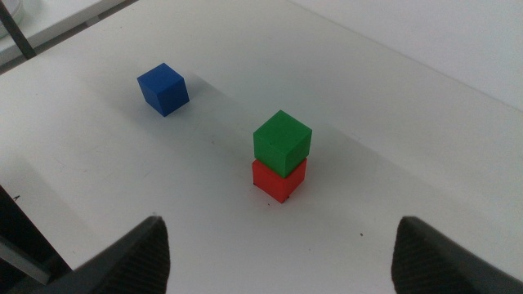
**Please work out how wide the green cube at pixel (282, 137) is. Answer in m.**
0.066 m

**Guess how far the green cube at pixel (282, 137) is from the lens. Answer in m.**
0.408 m

